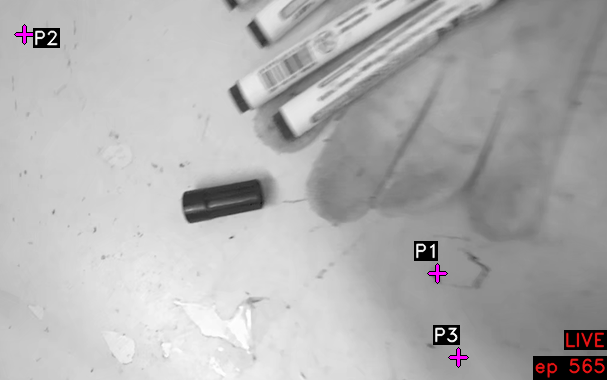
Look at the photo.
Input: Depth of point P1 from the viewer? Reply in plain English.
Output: That's 17.2 cm.
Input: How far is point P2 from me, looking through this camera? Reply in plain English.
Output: Maybe 21.1 cm.
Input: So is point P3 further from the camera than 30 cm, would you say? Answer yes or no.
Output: no
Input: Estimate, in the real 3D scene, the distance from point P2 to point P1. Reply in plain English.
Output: I'd say 23.4 cm.
